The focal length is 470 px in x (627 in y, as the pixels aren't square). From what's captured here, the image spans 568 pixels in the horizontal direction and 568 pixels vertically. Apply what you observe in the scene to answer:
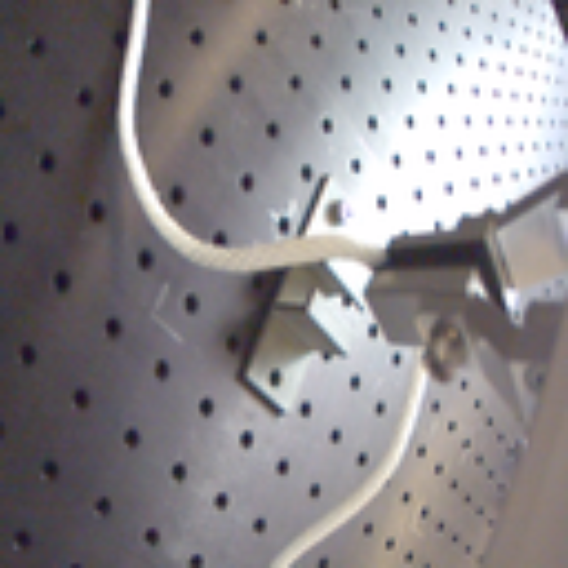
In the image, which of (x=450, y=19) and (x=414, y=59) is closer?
(x=414, y=59)

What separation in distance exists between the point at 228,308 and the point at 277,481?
7.0 centimetres

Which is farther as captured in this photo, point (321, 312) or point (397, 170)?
point (397, 170)

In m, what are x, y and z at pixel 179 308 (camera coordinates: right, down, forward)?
(-0.045, 0.007, 0.190)

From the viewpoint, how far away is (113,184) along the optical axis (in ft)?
0.565

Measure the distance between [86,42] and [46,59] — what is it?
0.017m

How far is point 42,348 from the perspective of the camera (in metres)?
0.157

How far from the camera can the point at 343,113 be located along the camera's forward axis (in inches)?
9.58

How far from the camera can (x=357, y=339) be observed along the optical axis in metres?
0.250

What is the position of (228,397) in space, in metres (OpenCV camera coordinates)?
(-0.026, 0.037, 0.204)

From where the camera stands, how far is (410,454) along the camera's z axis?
280mm

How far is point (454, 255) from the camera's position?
0.120 metres

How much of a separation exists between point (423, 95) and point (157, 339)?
205 millimetres

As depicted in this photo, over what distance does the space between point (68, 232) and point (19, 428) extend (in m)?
0.058

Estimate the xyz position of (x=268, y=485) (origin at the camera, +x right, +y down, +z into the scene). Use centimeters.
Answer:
(-1.0, 7.2, 21.7)

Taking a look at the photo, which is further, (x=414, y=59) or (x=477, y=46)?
(x=477, y=46)

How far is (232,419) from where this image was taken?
0.205 meters

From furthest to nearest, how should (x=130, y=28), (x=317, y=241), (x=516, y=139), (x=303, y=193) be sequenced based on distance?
(x=516, y=139) → (x=303, y=193) → (x=130, y=28) → (x=317, y=241)

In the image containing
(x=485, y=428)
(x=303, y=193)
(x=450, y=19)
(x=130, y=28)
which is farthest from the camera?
(x=485, y=428)

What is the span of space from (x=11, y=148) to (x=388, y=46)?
212 millimetres

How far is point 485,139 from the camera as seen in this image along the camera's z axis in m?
0.332

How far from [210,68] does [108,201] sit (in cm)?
6.5

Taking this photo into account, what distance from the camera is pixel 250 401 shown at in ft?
0.692
